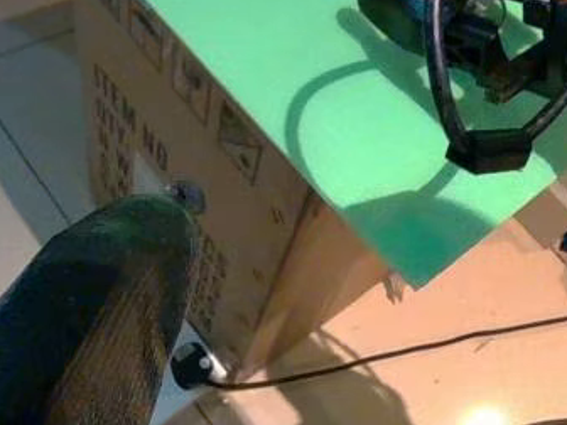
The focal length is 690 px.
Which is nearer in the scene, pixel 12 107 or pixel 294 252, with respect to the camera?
pixel 294 252

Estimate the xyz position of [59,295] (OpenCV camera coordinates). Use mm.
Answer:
(-22, 8, 71)

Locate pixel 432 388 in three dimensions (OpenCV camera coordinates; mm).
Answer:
(190, 224, 878)

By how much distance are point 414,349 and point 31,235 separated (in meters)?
0.492

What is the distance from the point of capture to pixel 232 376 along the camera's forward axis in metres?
0.820

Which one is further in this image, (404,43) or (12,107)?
(12,107)

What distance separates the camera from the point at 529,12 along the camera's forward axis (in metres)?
0.278

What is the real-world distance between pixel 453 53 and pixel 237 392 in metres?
0.613

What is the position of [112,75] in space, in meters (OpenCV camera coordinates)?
(-0.154, -0.125, 0.630)

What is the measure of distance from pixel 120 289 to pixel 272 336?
0.688 meters

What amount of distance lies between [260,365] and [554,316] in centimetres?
43.2

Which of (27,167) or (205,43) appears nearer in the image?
(205,43)

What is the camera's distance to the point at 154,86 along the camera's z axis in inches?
22.24

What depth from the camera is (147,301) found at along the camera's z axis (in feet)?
0.271

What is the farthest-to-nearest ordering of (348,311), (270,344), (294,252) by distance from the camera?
(348,311) → (270,344) → (294,252)

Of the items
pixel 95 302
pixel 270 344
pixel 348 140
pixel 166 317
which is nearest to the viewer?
pixel 95 302

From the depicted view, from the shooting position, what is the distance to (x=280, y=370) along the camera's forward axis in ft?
2.797

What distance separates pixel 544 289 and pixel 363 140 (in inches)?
30.41

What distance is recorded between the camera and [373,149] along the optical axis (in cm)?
29.8

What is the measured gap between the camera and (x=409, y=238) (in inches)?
11.06

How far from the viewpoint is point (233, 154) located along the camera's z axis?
51.4 cm

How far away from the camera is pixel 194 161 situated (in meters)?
0.578
